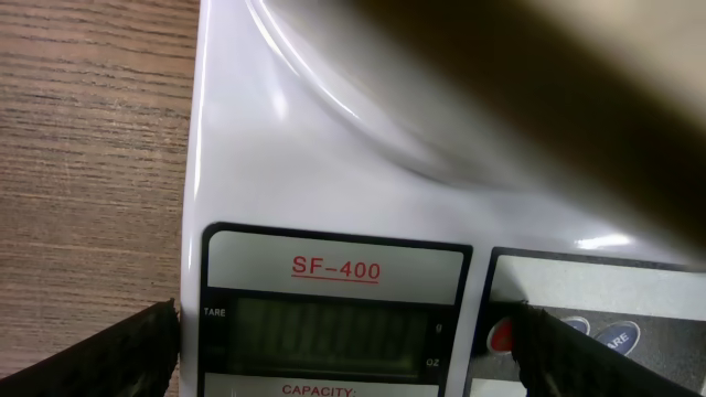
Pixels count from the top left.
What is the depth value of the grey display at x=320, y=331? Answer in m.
0.093 m or so.

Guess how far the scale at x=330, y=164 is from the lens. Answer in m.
Around 0.087 m.

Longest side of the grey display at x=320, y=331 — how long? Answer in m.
Probably 0.050 m.

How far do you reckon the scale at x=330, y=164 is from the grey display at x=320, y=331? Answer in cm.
The distance is about 4.3 cm.

